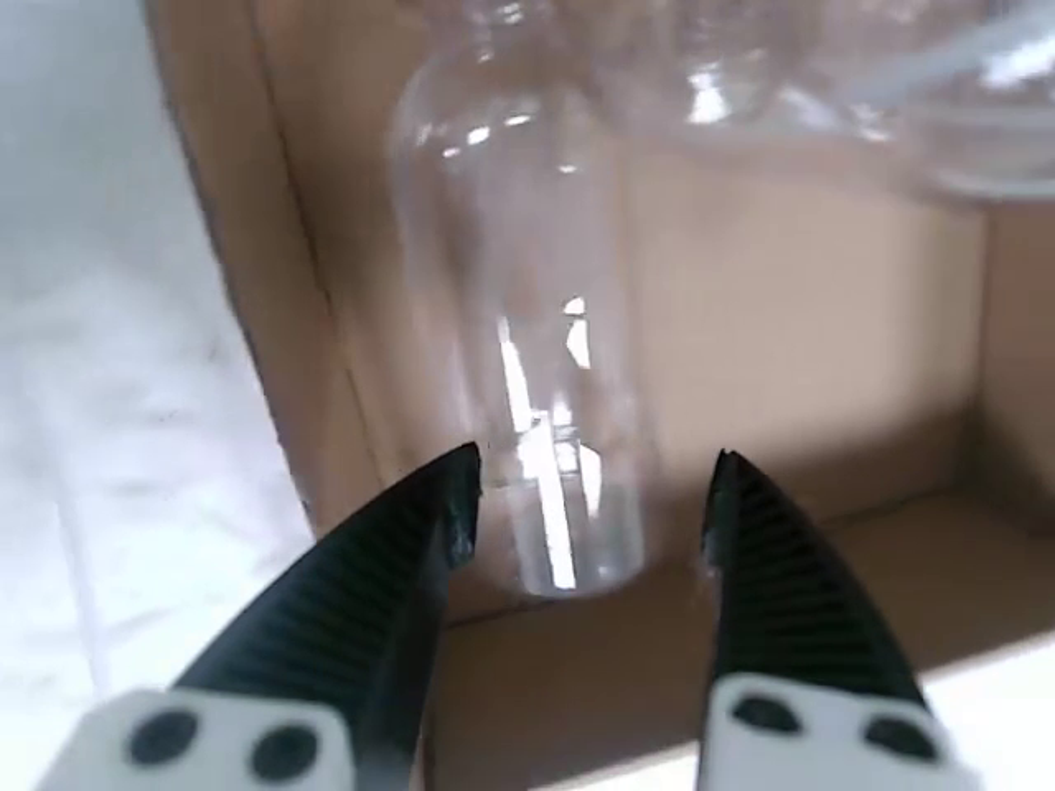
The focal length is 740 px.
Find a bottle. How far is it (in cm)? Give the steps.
Position in the image: (500, 149)
Edges: (419, 310), (623, 281)
Apparent size = √((623 - 419)² + (310 - 281)²) = 206 px
True size ≈ 4.6 cm
Depth = focal length · true size / apparent size = 740 · 4.6 / 206 = 16.5 cm
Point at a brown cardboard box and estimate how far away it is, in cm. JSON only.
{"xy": [899, 322], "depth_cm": 18.6}
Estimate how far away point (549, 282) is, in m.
0.165
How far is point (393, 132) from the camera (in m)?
0.151
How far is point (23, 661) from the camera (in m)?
0.175
